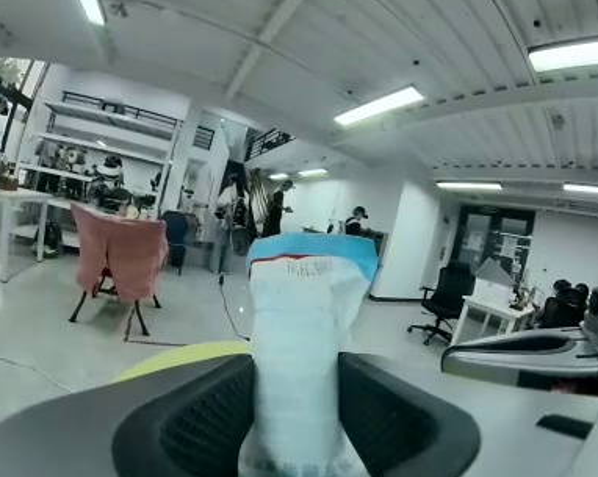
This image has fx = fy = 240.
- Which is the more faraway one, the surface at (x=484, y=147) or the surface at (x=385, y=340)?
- That would be the surface at (x=484, y=147).
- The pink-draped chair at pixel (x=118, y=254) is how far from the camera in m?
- 1.30 metres.
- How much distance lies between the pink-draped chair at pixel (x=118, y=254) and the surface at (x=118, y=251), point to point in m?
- Straight line: 0.02 metres.
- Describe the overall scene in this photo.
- This is a bright indoor workspace with white walls, a ribbed white ceiling and long fluorescent lights. Chairs, desks and shelves stand around a shiny pale floor, and a few people are in the background. In the foreground, a dark gripper reaches into the room.
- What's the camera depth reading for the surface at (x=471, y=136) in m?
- 2.97 metres.
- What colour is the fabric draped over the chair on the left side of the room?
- The fabric draped over the chair is pink.
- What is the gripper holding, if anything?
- The gripper is holding a pale, whitish package with a blue band along its top edge.
